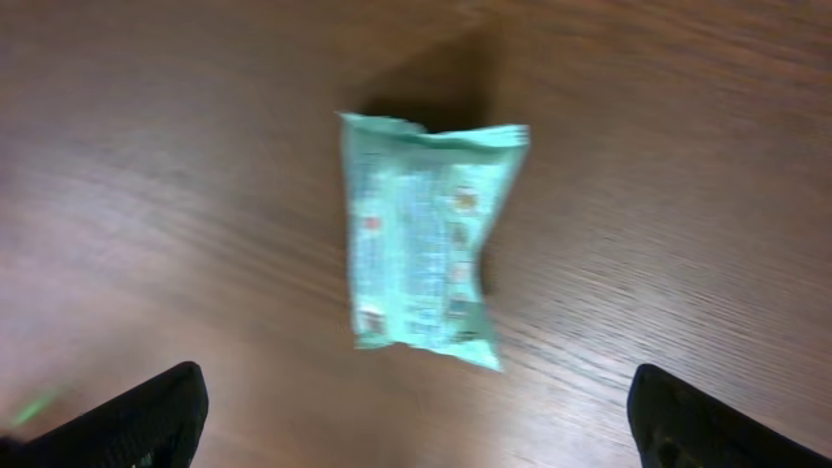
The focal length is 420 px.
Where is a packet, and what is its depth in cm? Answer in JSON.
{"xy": [429, 180], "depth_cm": 16.7}
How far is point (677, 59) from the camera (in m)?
0.163
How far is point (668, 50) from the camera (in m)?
0.163
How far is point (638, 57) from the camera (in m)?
0.166
